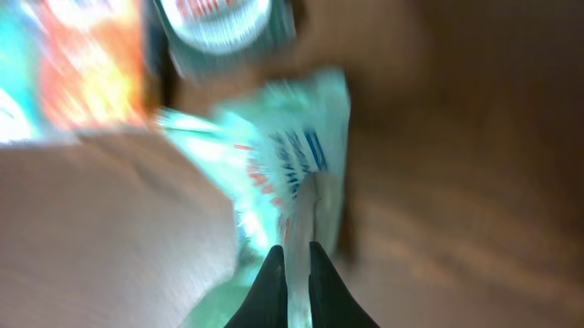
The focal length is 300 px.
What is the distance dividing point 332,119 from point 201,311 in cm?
13.6

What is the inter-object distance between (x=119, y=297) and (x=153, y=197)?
6.6 cm

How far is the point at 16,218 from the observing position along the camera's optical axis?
184 millimetres

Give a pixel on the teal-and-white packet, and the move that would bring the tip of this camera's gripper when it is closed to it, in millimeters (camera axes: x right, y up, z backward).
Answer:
(291, 156), offset (1, 38, -59)

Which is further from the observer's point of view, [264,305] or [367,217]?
[367,217]

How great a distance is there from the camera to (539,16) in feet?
0.526

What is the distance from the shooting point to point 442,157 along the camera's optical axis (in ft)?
0.540

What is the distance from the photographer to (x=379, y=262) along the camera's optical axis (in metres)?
0.168

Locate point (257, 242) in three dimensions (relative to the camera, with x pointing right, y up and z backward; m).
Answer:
(-0.018, -0.045, -0.167)

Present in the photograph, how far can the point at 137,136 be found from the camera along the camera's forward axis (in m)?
0.178

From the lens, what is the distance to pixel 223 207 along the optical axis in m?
0.174

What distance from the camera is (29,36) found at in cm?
15.0

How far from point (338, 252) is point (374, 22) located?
0.133 meters

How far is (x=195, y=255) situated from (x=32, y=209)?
109mm

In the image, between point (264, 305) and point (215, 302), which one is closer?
point (264, 305)

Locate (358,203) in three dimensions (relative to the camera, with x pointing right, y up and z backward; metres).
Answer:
(0.039, -0.023, -0.168)

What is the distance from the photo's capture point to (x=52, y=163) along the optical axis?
182 millimetres

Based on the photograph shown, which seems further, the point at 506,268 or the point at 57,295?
the point at 57,295
